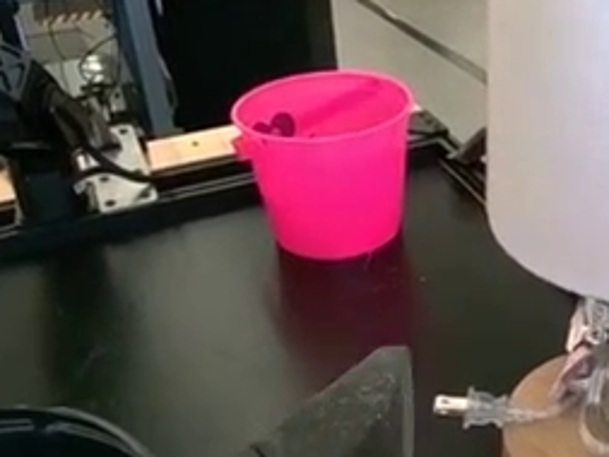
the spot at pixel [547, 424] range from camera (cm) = 41.8
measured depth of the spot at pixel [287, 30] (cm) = 275.6
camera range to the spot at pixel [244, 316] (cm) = 61.2
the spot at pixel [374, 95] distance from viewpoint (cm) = 69.2
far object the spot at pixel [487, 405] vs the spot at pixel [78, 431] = spot at pixel [487, 405]
